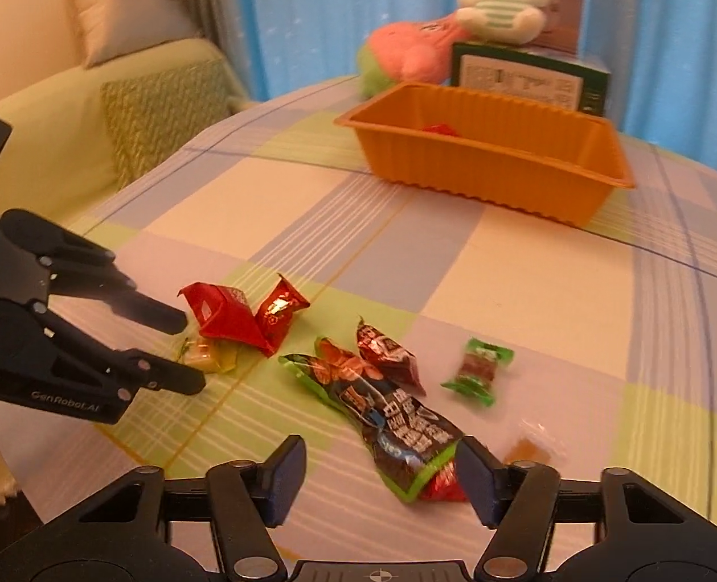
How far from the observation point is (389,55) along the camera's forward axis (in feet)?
1.859

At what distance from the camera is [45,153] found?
99.3 cm

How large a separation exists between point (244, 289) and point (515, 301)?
0.195 meters

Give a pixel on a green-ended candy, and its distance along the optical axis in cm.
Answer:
[479, 371], 22.6 cm

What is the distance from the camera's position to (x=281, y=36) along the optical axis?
3.957 ft

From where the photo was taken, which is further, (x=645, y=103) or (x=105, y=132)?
(x=105, y=132)

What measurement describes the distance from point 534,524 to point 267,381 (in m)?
0.201

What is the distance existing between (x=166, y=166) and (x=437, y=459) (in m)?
0.500

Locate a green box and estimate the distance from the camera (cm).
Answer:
(529, 77), 44.7 cm

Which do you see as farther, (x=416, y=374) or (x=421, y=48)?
(x=421, y=48)

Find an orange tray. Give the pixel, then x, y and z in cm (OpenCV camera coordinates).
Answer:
[494,153], at (11.1, -11.7, 33.1)

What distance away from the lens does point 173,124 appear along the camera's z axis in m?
1.130

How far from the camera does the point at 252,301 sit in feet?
0.981

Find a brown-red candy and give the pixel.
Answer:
(384,357)

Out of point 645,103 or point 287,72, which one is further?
point 287,72

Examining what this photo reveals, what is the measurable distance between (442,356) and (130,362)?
176mm

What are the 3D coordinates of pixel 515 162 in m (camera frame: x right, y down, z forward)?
(0.128, -0.110, 0.328)

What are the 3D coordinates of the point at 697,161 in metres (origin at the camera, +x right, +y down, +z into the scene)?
(0.628, -0.271, 0.590)

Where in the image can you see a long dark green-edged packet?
(392, 416)

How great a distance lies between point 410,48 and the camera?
0.556 metres

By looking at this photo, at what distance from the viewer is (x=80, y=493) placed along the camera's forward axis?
18.6 centimetres

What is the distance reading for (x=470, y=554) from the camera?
16.1 cm

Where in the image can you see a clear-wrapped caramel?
(531,445)
